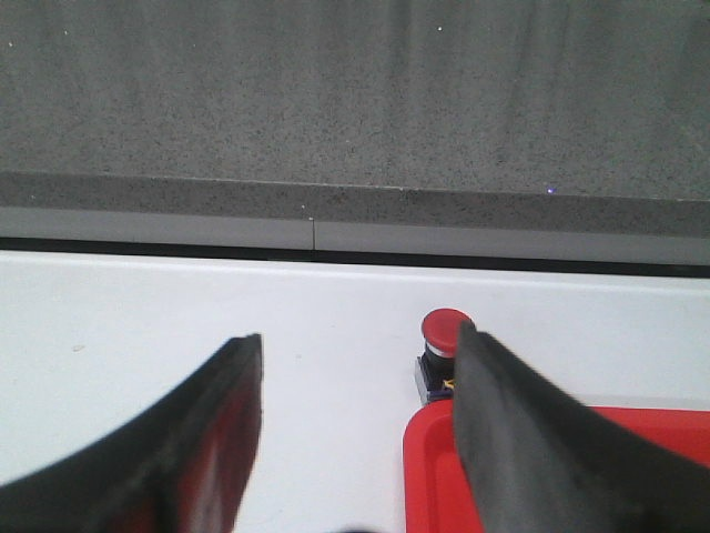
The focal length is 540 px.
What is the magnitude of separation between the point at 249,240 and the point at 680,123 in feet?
1.54

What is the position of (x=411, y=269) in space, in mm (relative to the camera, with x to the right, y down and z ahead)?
(55, 27, 541)

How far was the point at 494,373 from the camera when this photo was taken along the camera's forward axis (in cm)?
10.0

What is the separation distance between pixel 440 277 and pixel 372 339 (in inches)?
4.22

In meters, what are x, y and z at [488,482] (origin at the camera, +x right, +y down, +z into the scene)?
(0.024, 0.044, 0.101)

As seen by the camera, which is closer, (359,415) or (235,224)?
(359,415)

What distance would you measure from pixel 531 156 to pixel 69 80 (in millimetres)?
526

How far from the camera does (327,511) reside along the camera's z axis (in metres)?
0.35

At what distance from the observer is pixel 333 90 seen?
2.089 ft

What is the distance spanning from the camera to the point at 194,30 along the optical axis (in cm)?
78.8

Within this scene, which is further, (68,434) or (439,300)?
(439,300)

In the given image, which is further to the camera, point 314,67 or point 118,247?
point 314,67

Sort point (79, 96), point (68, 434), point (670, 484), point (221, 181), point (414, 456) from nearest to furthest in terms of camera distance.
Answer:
point (670, 484)
point (414, 456)
point (68, 434)
point (221, 181)
point (79, 96)

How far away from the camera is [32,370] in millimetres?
438

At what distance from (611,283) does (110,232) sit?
49.1cm

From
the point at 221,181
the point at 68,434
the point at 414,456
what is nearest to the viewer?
the point at 414,456

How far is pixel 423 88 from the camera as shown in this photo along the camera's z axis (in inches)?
25.52

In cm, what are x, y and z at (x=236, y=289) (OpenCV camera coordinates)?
(-11.2, 4.5, 51.4)

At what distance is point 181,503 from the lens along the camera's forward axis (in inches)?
2.90

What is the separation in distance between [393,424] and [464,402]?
309mm

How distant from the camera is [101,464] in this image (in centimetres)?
7.0

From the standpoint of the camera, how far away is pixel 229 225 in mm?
524

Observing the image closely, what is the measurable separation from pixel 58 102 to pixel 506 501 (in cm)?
63.9
